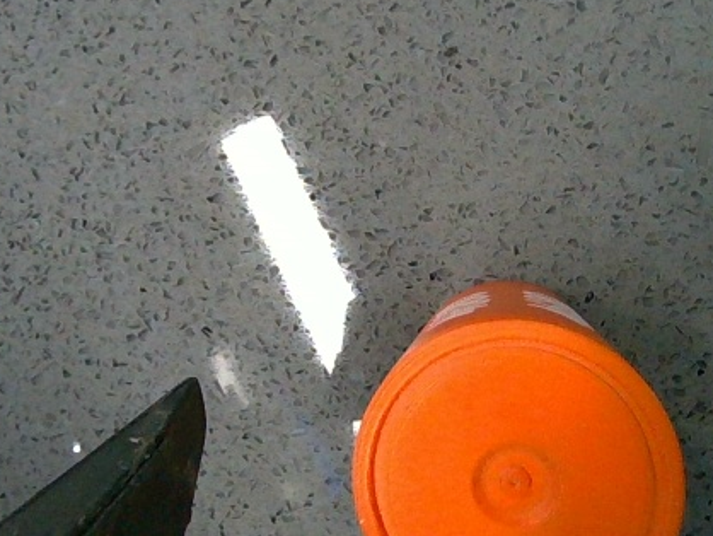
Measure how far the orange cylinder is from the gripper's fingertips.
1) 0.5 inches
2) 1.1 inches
1
